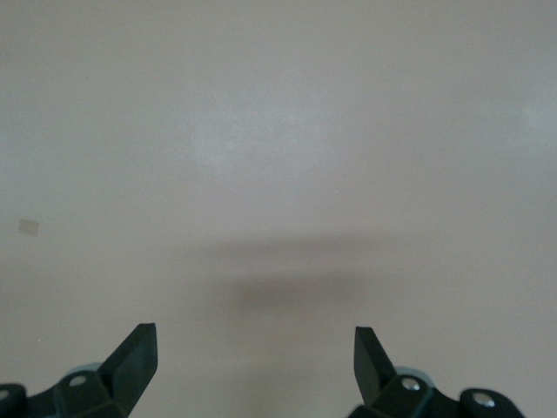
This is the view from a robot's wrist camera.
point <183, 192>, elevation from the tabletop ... 0 millimeters
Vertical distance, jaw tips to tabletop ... 396 millimeters
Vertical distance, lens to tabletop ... 555 millimeters
